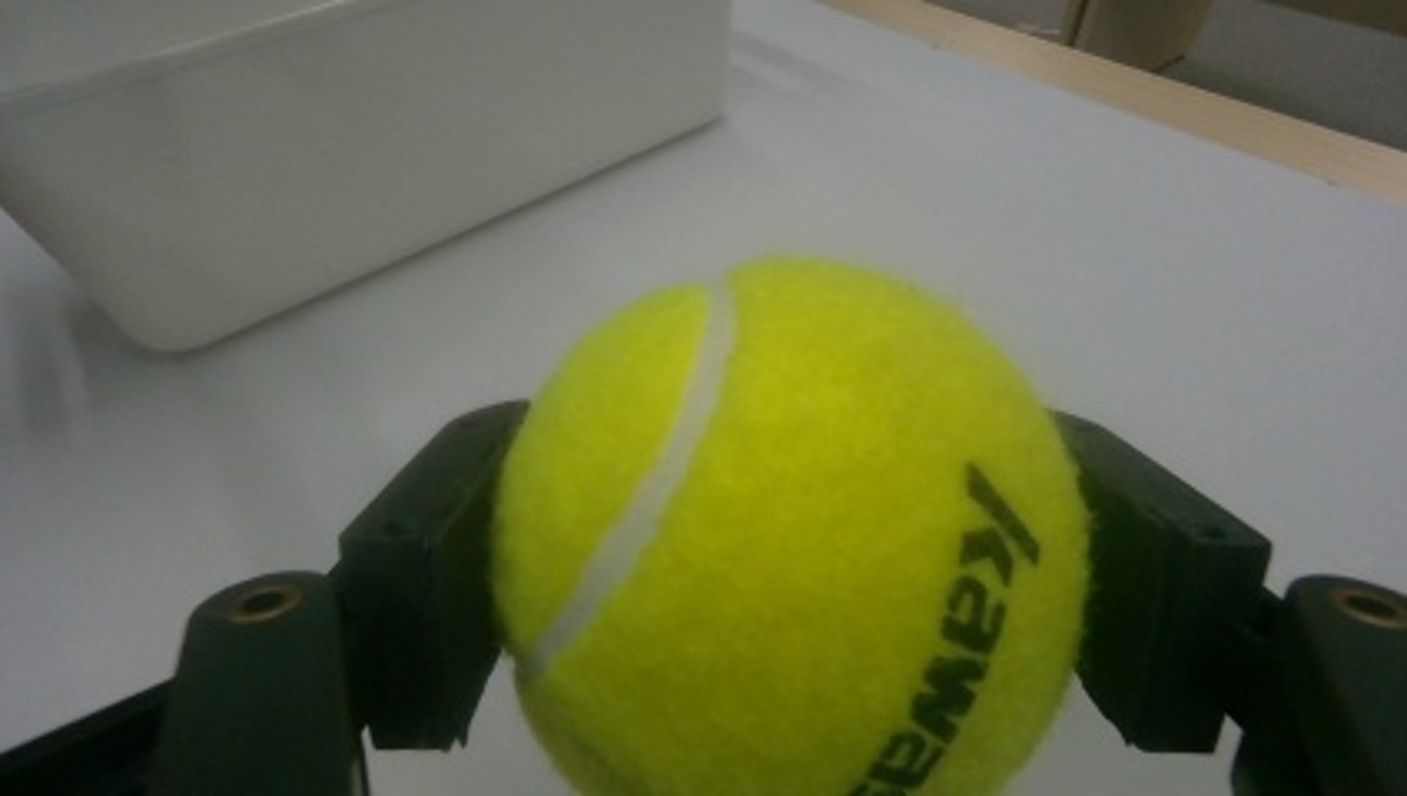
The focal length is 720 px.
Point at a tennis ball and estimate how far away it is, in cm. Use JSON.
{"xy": [794, 572], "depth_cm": 5.9}
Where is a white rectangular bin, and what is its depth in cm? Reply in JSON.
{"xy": [257, 144], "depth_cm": 22.2}
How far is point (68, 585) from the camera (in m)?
0.195
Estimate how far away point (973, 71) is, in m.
0.379
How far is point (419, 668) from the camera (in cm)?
6.6
